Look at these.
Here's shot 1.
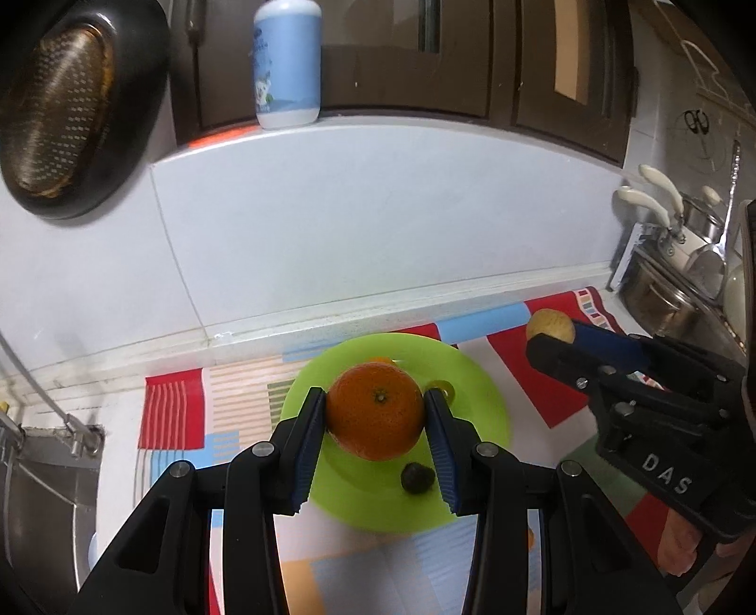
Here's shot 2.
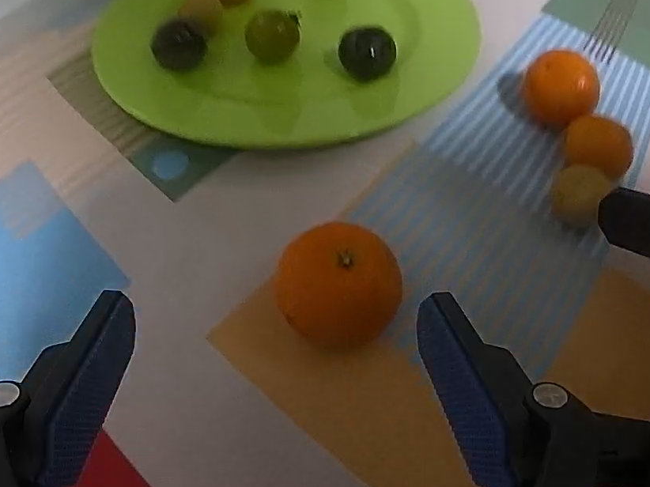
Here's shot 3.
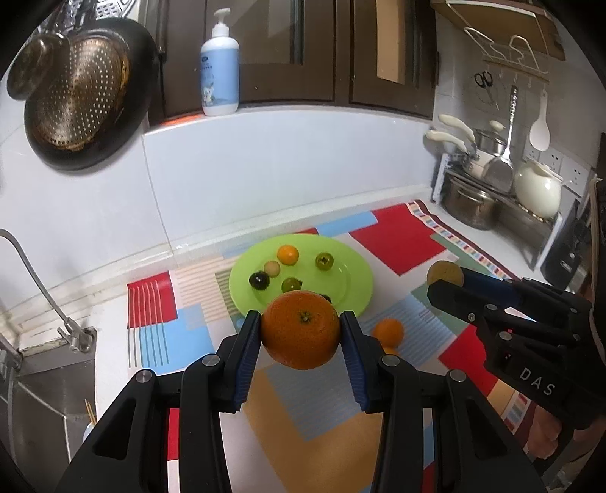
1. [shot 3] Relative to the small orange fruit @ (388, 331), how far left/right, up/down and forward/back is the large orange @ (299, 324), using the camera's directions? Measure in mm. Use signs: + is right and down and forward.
(-103, -57, -150)
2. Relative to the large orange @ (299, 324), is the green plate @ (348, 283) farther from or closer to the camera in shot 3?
farther
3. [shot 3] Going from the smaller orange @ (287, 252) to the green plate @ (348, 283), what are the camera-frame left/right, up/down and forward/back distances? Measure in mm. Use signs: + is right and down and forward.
(92, 47, -27)
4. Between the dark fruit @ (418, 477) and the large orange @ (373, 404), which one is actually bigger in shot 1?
large orange
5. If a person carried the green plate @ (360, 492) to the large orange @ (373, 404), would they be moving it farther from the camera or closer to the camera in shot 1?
closer
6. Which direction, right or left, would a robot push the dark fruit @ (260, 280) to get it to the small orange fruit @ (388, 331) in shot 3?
right
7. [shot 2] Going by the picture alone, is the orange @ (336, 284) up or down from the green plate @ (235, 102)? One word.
down
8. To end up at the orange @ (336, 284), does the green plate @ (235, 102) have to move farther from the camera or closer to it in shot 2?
closer
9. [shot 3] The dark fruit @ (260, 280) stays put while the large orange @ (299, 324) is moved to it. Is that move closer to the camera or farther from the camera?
farther
